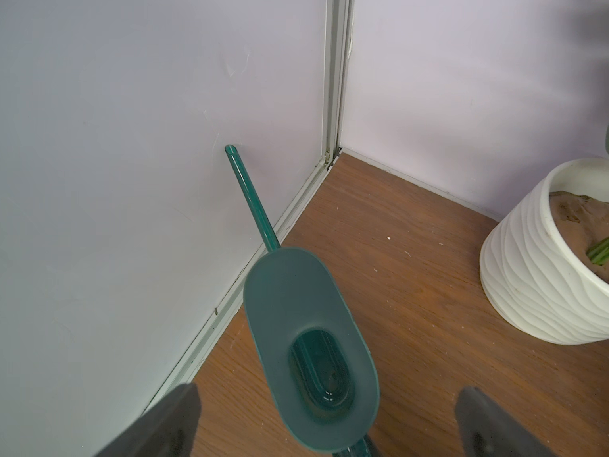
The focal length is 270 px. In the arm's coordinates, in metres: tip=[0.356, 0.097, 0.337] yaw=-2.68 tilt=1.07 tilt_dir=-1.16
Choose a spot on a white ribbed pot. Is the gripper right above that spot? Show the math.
White ribbed pot: at (542, 289)
Spot straight below the gripper: (303, 420)
Offset right in the image: about 0.281 m
Offset up in the image: about 0.122 m
Image right, in the arm's axes = (cos(yaw), sin(yaw)) = (cos(-2.68), sin(-2.68)) = (-0.895, -0.445)
Image up, in the arm's axes = (-sin(yaw), cos(yaw)) = (0.445, -0.895)
Move = offset right * image right + offset up * image up = 0.281 * (-0.895, -0.445) + 0.122 * (0.445, -0.895) = (-0.197, -0.234) m
Goal = tip + move = (0.356, 0.097) + (-0.197, -0.234) = (0.159, -0.137) m
Length of the move = sqrt((-0.197)^2 + (-0.234)^2) = 0.306 m
Lined up (within 0.02 m)? 0.306 >= 0.02, so no
